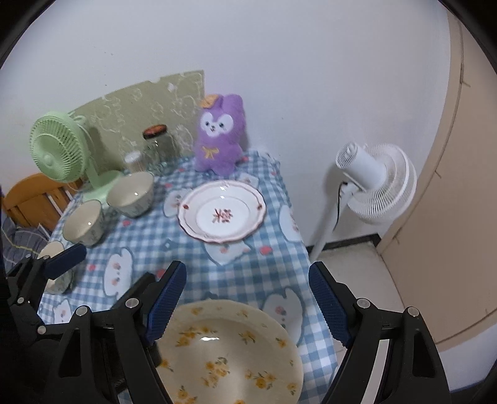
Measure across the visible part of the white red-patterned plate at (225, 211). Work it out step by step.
True size ≈ 17.3 cm
Edge pixels: (178, 220), (264, 203)
Size in the image = √((264 - 178)² + (220 - 203)²) = 88 px
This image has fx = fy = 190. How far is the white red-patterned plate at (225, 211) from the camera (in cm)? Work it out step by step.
Distance from the camera = focal length · true size / size in the image = 190 · 17.3 / 88 = 37.4 cm
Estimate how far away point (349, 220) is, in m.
0.971
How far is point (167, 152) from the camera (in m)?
0.479
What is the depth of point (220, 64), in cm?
39.4
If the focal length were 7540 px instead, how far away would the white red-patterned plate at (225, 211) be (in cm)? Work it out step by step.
Distance from the camera = focal length · true size / size in the image = 7540 · 17.3 / 88 = 1482.3 cm
